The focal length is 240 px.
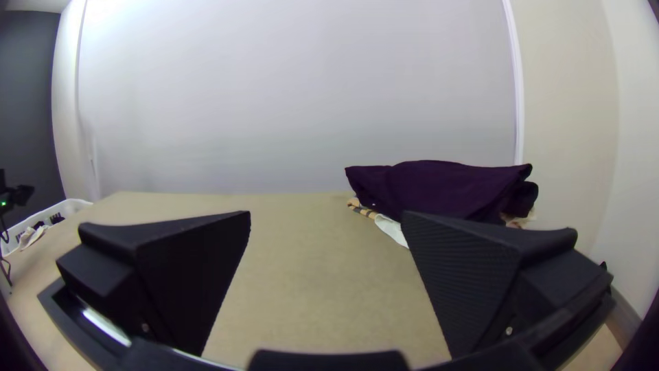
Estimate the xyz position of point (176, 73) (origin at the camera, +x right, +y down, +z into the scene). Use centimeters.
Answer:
(-51.1, -28.1, 62.9)

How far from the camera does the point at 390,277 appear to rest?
0.256 metres

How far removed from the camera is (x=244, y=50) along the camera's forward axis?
1.984 ft

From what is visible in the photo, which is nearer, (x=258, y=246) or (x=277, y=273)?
(x=277, y=273)

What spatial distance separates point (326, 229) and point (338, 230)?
2.2 cm

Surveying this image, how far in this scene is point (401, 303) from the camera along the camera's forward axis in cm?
21.1

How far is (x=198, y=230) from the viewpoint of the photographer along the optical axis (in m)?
0.063

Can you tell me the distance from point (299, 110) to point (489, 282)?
62.3 centimetres

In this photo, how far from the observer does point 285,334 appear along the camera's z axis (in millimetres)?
183

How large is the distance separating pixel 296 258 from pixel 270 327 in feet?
0.421

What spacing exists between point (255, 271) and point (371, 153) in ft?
1.481

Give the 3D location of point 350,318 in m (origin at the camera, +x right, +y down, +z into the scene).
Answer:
(0.021, 0.165, 0.201)

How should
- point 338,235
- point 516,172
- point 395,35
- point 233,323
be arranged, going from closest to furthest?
point 233,323, point 516,172, point 338,235, point 395,35

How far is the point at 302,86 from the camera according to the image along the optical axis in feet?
2.030

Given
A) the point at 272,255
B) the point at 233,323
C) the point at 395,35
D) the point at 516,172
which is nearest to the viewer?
the point at 233,323

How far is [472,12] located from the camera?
1.719 ft

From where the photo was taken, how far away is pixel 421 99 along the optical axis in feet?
1.971

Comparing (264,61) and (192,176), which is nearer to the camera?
(264,61)

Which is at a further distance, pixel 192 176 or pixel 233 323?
pixel 192 176

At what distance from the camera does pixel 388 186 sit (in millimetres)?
372

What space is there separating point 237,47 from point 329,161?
0.434 metres

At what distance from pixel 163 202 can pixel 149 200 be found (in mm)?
78

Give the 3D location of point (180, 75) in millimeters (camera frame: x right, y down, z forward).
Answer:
(-492, -269, 631)
